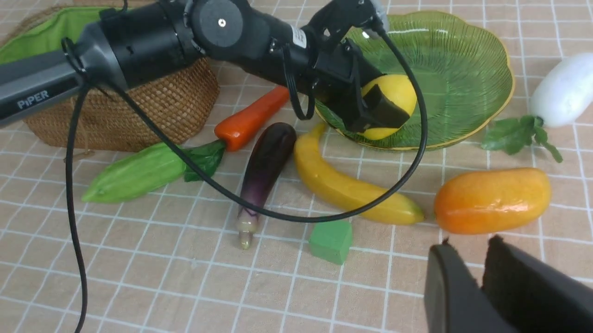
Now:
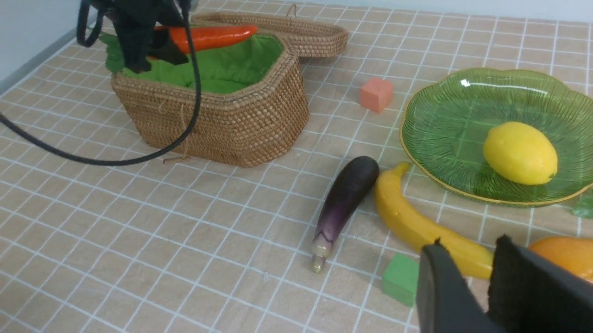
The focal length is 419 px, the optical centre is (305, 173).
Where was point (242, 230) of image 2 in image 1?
[162, 219]
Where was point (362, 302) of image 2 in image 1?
[294, 269]
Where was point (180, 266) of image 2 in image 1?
[101, 269]
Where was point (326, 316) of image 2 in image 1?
[260, 290]
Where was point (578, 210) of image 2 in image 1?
[486, 144]
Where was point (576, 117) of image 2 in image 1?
[476, 52]
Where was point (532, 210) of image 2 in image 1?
[444, 150]
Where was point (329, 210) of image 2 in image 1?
[249, 184]
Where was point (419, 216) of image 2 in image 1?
[338, 174]
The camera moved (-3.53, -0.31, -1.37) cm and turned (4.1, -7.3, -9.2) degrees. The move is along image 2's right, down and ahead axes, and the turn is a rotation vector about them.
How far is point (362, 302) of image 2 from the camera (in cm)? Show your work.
Match in image 1: (294, 269)
Lens distortion: small
Without the rotation = (294, 269) rotated by (-4.1, 7.3, 9.2) degrees = (330, 303)
Disparity in x = 330 − 362 = -32 px
Pixels from centre = 330 − 305 = 25 px
Depth = (focal length × move right − pixels from centre × move ahead) / disparity = (419 × (-3.53) − 25 × (-1.37)) / (-32) = (-1479.07 − (-34.25)) / (-32) = -1444.82 / (-32) = 45.2 cm
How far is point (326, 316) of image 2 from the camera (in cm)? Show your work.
Match in image 1: (260, 290)
Lens distortion: small
Without the rotation = (260, 290) rotated by (-4.1, 7.3, 9.2) degrees = (292, 317)
Disparity in x = 292 − 326 = -34 px
Pixels from centre = 292 − 305 = -13 px
Depth = (focal length × move right − pixels from centre × move ahead) / disparity = (419 × (-3.53) − (-13) × (-1.37)) / (-34) = (-1479.07 − 17.81) / (-34) = -1496.88 / (-34) = 44.0 cm
